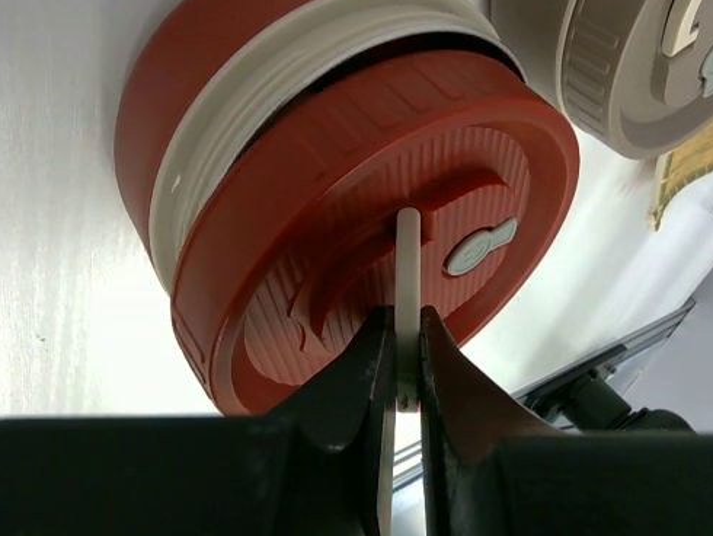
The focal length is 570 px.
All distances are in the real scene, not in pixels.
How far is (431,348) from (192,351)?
0.051 meters

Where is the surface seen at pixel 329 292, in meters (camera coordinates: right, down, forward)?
(-0.006, 0.005, 0.129)

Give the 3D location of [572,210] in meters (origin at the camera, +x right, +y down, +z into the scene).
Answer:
(0.139, -0.037, 0.356)

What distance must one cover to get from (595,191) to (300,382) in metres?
0.278

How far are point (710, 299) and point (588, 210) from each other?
1.867 feet

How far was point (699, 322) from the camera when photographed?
82.2 centimetres

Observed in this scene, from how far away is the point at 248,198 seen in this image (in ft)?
0.361

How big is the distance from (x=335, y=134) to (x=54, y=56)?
75 mm

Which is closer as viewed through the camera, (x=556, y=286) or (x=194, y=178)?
(x=194, y=178)

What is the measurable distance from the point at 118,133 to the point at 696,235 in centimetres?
60.3

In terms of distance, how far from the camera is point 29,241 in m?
0.163

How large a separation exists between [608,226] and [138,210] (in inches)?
14.30

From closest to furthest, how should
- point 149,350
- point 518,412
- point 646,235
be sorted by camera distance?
point 518,412, point 149,350, point 646,235

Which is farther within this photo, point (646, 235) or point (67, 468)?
point (646, 235)

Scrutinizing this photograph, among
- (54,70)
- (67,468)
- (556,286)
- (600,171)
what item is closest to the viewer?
(67,468)

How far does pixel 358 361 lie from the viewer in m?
0.103

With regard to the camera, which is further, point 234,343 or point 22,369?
point 22,369

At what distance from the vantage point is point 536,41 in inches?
7.13

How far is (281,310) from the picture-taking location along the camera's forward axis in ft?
0.416

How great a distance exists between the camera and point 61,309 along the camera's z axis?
0.607 ft

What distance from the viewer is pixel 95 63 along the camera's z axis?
5.54 inches

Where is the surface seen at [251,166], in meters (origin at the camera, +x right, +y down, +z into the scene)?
(-0.020, -0.020, 0.112)

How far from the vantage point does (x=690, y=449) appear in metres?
0.031
